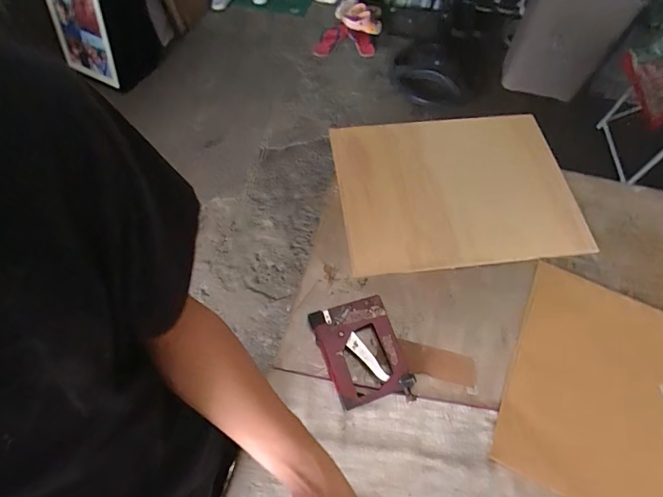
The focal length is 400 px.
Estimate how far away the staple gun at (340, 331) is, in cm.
64.5
